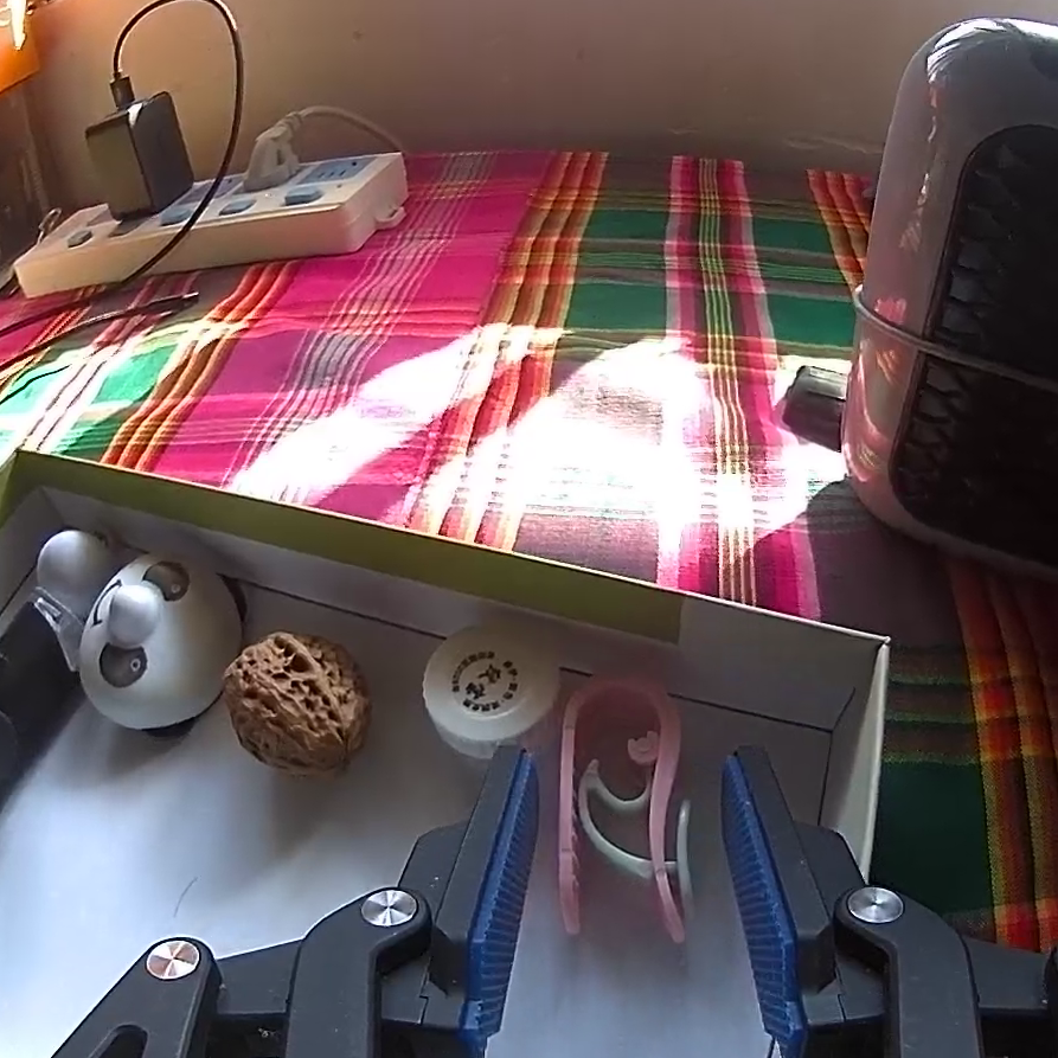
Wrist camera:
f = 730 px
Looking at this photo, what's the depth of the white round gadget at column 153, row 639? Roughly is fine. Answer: roughly 14 cm
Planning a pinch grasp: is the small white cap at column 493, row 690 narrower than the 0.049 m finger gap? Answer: yes
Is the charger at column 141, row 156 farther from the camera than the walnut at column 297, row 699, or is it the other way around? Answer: the charger
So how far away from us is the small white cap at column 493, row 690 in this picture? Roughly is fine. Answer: roughly 13 cm
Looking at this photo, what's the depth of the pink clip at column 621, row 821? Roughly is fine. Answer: roughly 13 cm
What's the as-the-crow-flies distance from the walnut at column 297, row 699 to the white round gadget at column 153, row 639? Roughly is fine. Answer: roughly 5 cm
